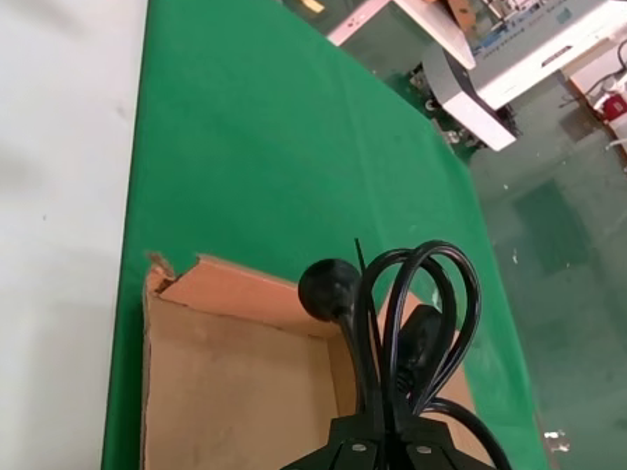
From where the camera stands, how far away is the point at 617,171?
6714mm

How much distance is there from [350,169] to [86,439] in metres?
0.432

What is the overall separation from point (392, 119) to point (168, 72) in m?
0.422

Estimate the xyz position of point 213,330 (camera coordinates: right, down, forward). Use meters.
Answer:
(-0.070, 0.067, 0.398)

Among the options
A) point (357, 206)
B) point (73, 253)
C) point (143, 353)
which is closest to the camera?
point (143, 353)

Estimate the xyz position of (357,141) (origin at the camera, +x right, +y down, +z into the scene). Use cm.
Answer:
(5.9, -12.2, 71.3)

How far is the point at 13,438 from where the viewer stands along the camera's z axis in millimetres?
288

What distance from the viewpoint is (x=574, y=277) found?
3818 millimetres

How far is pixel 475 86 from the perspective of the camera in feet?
9.509

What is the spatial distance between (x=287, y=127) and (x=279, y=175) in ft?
0.259

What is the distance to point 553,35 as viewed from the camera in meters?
2.635

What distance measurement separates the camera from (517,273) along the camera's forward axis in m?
3.125

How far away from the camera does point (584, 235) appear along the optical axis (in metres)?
4.502

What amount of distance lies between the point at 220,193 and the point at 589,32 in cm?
279.4

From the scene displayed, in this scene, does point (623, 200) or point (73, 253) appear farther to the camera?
point (623, 200)

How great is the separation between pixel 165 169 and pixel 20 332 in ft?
0.571

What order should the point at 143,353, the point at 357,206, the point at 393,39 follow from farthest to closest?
the point at 393,39 → the point at 357,206 → the point at 143,353

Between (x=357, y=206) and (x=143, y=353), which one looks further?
(x=357, y=206)

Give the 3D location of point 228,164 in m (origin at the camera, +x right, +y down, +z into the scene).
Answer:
(-0.076, -0.065, 0.503)

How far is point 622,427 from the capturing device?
3.148 meters

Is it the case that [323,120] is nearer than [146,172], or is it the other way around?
[146,172]

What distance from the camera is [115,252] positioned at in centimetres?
37.9

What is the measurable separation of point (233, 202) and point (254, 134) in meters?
0.100
